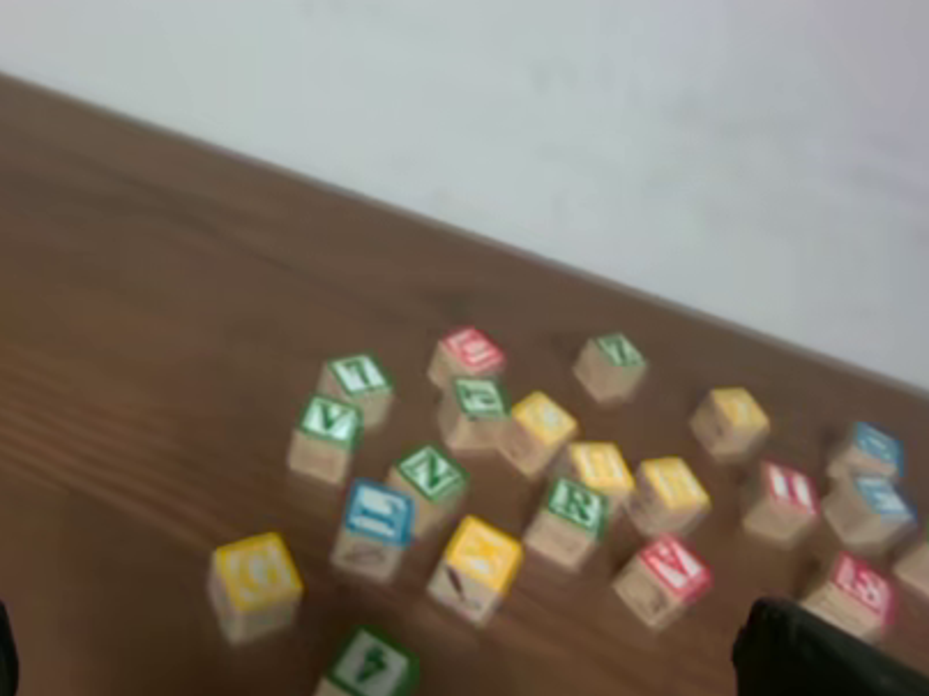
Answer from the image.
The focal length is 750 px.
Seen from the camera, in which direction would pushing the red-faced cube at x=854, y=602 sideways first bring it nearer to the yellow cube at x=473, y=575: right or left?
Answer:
left
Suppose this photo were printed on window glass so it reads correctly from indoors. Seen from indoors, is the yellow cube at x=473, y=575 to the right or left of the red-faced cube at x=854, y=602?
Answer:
left
